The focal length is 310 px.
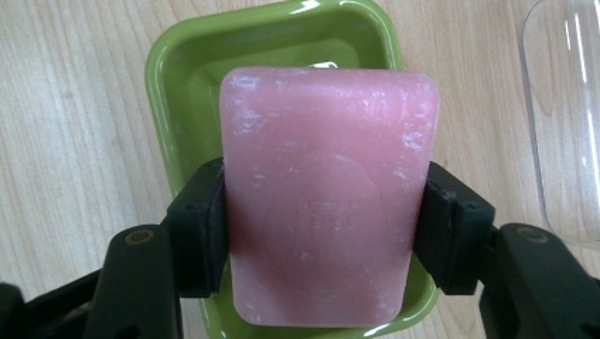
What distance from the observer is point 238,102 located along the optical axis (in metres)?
0.064

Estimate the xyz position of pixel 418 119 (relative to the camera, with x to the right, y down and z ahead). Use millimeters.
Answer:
(25, -11, 64)

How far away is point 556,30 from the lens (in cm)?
15.1

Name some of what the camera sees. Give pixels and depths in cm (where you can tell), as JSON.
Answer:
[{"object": "pink soap", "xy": [326, 202], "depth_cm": 7.0}, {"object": "green soap dish", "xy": [176, 78], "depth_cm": 11.0}, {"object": "clear lid", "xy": [565, 120]}]

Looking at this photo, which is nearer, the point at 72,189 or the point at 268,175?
the point at 268,175

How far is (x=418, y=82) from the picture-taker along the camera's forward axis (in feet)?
0.210

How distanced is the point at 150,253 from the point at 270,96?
3.9 centimetres

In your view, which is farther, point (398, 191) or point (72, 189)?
point (72, 189)

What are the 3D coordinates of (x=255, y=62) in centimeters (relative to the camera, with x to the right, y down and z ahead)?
(-1.8, -4.4, 12.6)

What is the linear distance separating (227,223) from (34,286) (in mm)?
125

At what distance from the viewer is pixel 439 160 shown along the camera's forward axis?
0.151 metres

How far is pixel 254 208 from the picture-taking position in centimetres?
7.2

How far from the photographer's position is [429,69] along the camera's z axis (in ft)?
0.488

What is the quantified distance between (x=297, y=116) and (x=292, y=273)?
0.040 m

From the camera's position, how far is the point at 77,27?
5.35 inches

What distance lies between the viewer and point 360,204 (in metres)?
0.070

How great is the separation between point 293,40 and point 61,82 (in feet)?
0.347

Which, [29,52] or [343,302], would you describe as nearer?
[343,302]
